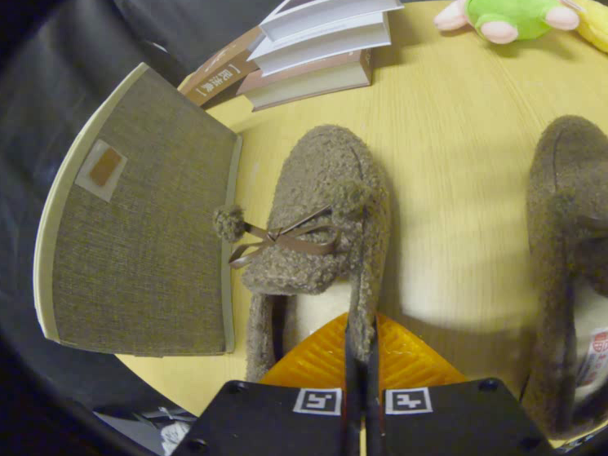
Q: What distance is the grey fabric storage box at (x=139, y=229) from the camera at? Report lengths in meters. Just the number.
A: 0.179
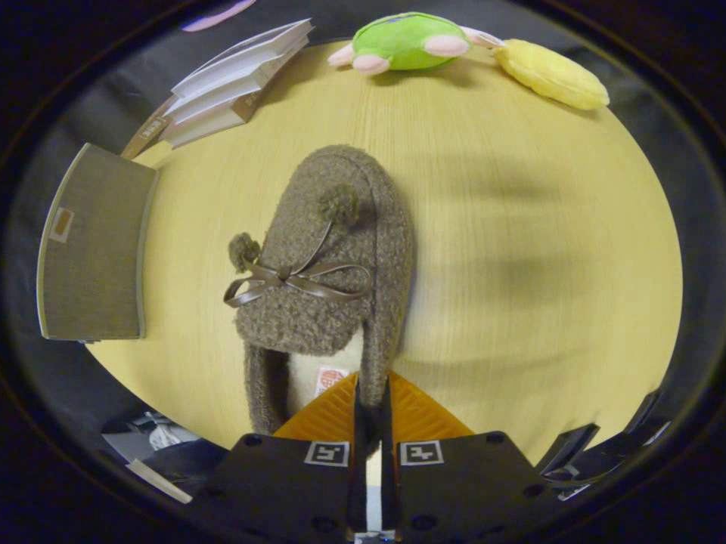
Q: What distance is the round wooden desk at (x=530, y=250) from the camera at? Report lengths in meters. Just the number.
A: 0.161
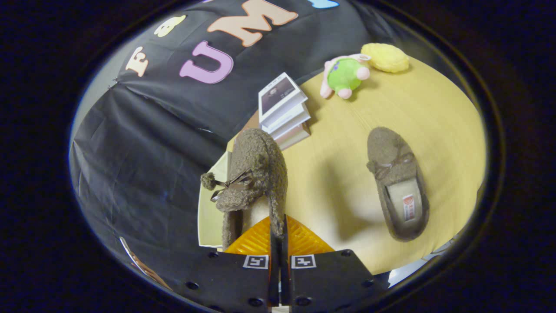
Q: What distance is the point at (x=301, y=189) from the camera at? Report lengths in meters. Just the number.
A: 0.362
